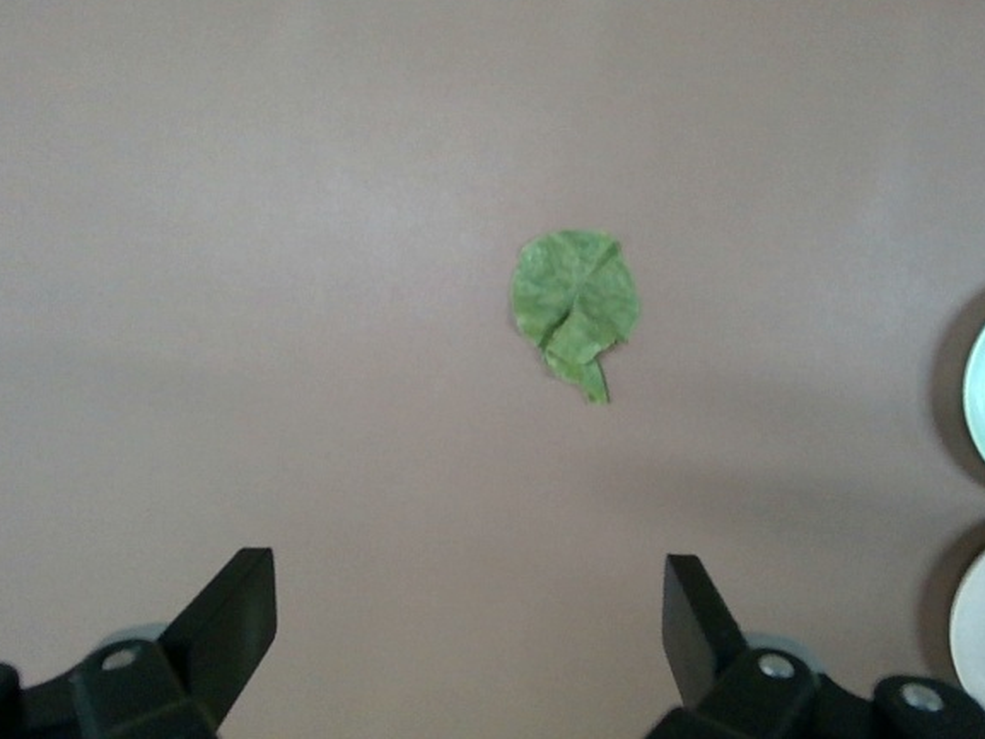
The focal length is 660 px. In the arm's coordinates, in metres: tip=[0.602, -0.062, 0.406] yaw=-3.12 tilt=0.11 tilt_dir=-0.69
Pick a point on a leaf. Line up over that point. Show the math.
Leaf: pixel (572, 290)
Where the gripper would land: (540, 399)
Error right in the picture ≈ 0.029 m
Error up in the picture ≈ 0.092 m
Picture right, in the arm's axes = (cos(yaw), sin(yaw)) = (cos(-3.12), sin(-3.12)) = (-1.000, -0.022)
Picture up, in the arm's axes = (-sin(yaw), cos(yaw)) = (0.022, -1.000)
Move = error right × picture right + error up × picture up = 0.029 × (-1.000, -0.022) + 0.092 × (0.022, -1.000) = (-0.027, -0.093) m
Goal = tip + move = (0.602, -0.062) + (-0.027, -0.093) = (0.575, -0.155) m
Distance to move = √((-0.027)² + (-0.093)²) = 0.097 m
Lined up to begin with (within 0.02 m)? 0.097 ≥ 0.02, so no
